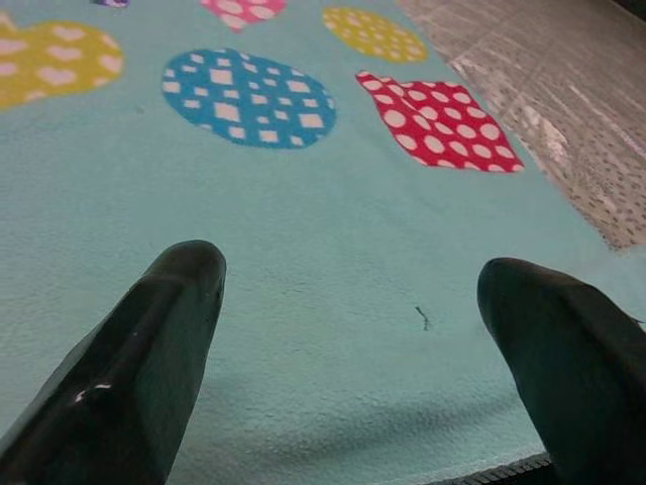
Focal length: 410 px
Input: Distance of the point at column 136, row 235 from the lens? Measure in centimeters.
Output: approximately 19.4cm
Input: How far back from the lens is the point at column 350, row 140? Measure in centimeters.
Output: approximately 31.4cm
Input: With the point at column 12, row 158 as zero, what's the depth of the point at column 373, row 125? Measure in centimeters.
Output: approximately 14.0cm
Input: Checking: how far is the point at column 124, row 196 from my camera right now? Measure in centimeters.
Output: approximately 20.8cm
